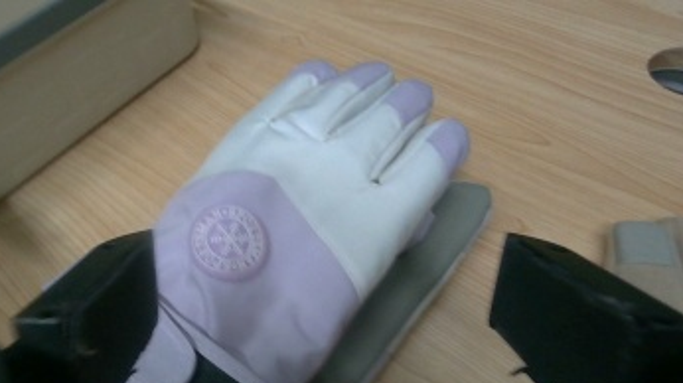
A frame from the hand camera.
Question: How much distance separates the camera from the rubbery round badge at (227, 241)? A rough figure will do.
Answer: 16 cm

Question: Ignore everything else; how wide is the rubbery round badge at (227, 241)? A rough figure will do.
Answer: 3 cm

